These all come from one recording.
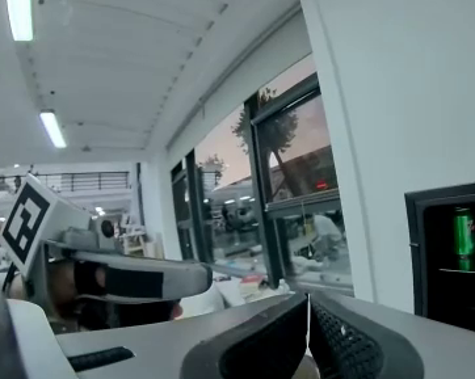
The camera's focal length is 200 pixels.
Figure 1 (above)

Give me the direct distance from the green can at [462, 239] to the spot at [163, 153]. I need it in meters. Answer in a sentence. The 3D distance between the green can at [462, 239] and the spot at [163, 153] comes to 4.08 m.
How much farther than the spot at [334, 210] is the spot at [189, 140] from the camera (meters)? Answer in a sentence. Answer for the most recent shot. From the camera, the spot at [189, 140] is more distant than the spot at [334, 210] by 1.79 m.
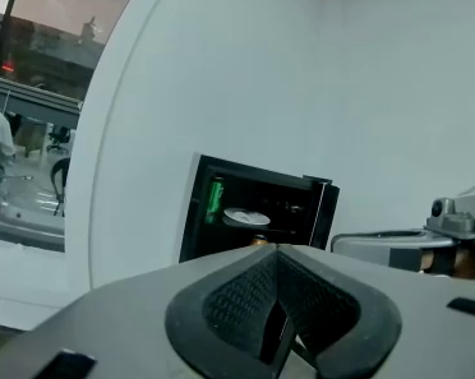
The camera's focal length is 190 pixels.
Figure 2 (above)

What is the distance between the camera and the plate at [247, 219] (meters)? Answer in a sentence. In this image, the depth of the plate at [247, 219] is roughly 0.59 m.
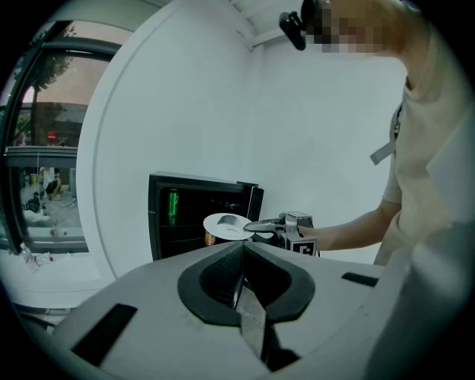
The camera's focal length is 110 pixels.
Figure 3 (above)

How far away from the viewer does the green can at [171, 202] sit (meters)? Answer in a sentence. Seen from the camera, the green can at [171, 202] lies at a depth of 0.41 m.
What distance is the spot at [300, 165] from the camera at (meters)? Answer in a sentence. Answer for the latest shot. The range from the camera to the spot at [300, 165] is 0.66 m.
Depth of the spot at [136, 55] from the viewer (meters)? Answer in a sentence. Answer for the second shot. The estimated depth of the spot at [136, 55] from the camera is 0.55 m.
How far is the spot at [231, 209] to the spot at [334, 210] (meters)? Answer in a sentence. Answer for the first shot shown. The spot at [231, 209] and the spot at [334, 210] sit about 1.27 m from each other.
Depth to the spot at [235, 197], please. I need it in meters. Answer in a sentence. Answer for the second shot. The camera is separated from the spot at [235, 197] by 0.67 m.
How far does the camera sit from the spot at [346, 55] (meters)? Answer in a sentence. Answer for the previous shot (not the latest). The estimated depth of the spot at [346, 55] from the camera is 0.80 m.
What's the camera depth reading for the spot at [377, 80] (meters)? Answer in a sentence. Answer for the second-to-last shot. The distance between the lens and the spot at [377, 80] is 0.68 m.
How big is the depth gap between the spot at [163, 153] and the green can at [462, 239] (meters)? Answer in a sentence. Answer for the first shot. Measured from the camera, the spot at [163, 153] sits behind the green can at [462, 239] by 3.56 m.
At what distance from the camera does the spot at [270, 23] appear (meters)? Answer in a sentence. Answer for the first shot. The spot at [270, 23] lies at roughly 1.38 m from the camera.
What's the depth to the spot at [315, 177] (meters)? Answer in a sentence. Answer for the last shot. From the lens, the spot at [315, 177] is about 0.61 m away.
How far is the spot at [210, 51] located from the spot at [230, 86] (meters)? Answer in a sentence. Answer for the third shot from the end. The vector from the spot at [210, 51] to the spot at [230, 86] has a length of 0.42 m.
